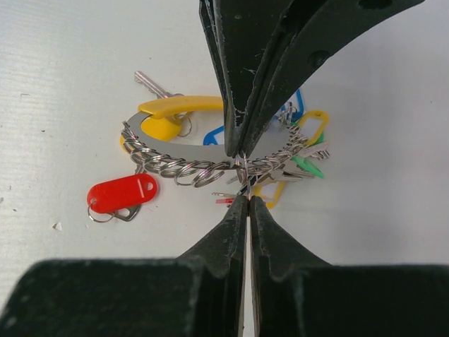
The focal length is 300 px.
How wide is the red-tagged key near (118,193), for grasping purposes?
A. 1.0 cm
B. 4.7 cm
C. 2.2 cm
C
